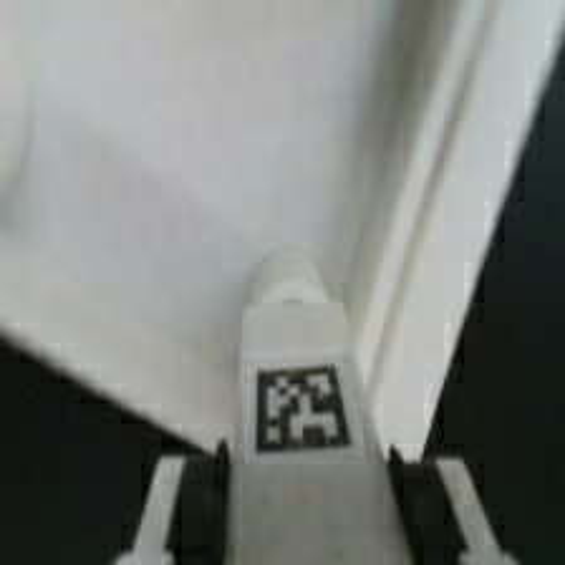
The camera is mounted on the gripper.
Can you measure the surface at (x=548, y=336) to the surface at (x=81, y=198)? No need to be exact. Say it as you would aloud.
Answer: eighteen centimetres
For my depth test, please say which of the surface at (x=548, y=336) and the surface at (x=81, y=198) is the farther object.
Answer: the surface at (x=548, y=336)
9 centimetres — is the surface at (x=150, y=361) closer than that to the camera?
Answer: no
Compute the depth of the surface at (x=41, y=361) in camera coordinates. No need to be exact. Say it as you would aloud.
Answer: fifteen centimetres
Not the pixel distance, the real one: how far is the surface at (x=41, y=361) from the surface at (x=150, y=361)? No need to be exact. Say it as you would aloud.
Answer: five centimetres
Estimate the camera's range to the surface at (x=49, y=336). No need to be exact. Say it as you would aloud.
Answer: twelve centimetres
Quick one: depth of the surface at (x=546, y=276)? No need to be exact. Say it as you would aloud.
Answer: sixteen centimetres
